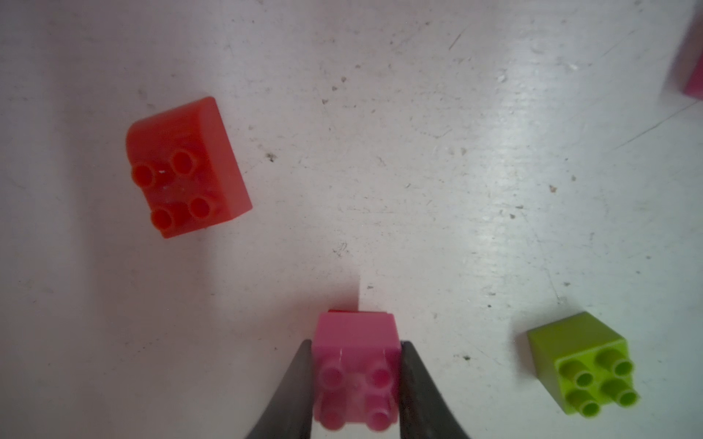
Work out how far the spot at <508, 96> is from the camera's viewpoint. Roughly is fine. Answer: ~10 centimeters.
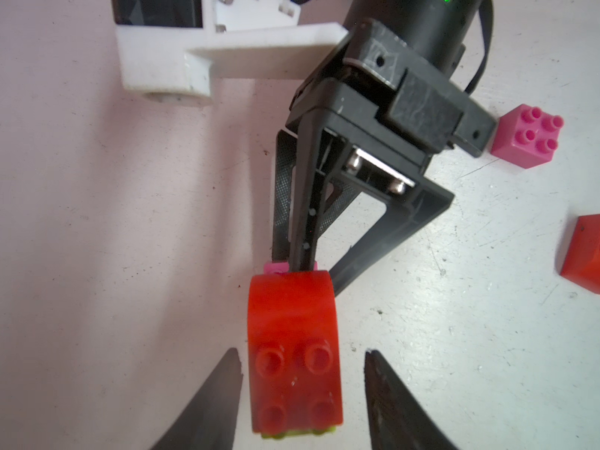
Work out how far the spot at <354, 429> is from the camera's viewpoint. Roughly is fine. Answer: ~18 centimeters.
